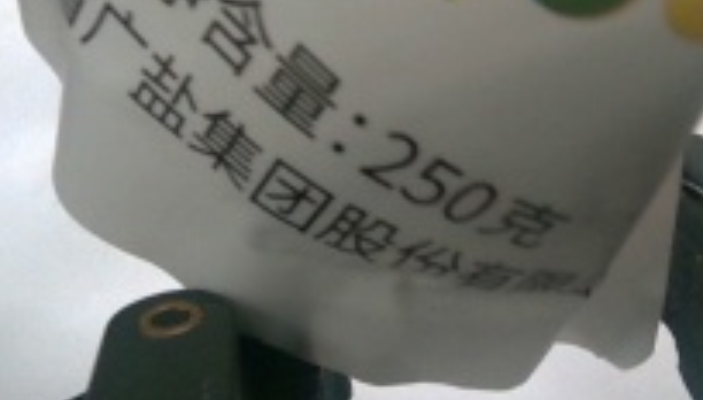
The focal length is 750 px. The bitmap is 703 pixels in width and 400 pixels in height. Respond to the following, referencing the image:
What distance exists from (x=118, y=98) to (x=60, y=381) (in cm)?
14.2

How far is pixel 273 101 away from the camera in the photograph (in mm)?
61

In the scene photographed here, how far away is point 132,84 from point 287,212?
1.8 cm

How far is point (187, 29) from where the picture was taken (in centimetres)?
6.2

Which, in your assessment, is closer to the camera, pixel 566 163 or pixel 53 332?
pixel 566 163

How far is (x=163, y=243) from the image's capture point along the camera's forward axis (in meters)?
0.08

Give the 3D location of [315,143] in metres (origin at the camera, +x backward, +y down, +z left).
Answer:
(-0.061, -0.005, 0.003)

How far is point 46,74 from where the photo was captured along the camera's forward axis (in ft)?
1.04

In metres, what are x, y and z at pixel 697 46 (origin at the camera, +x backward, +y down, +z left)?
(-0.049, -0.011, -0.024)

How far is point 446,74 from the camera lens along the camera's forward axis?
0.05 metres

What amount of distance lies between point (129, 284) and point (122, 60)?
6.06 inches

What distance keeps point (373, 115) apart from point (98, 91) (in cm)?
2.7

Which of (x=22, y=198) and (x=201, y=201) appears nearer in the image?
(x=201, y=201)

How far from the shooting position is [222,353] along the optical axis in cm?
6.8

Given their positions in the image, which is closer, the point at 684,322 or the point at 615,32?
the point at 615,32

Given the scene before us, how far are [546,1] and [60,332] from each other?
184 millimetres

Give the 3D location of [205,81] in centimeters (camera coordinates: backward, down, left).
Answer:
(-6.3, -1.0, 1.2)

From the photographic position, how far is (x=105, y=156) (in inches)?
2.90

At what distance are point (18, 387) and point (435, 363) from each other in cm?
15.2

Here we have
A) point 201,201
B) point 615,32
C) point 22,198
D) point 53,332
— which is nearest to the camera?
point 615,32

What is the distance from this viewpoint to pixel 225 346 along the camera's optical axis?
0.225 feet

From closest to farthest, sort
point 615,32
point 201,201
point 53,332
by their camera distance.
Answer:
point 615,32
point 201,201
point 53,332

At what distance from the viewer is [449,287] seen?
68 mm
